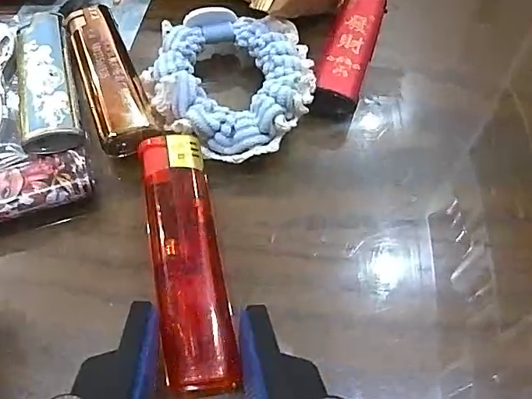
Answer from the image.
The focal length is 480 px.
**To shift a digital zoom from framing the blue braided scrunchie to framing the gold lighter at pixel x=111, y=87, which horizontal direction must the view pan in the image, right or left?**
left

**Pushing the gold lighter at pixel x=111, y=87 from its right side in the image, would it travel toward the edge or the middle of the photo?**
the edge

**If I drag the red lighter at pixel x=350, y=45 straight toward the blue braided scrunchie, which way does it move in the image, right or left?**
left

**Facing the same way as the lens, would the red lighter at pixel x=350, y=45 be off to your left or right?**
right

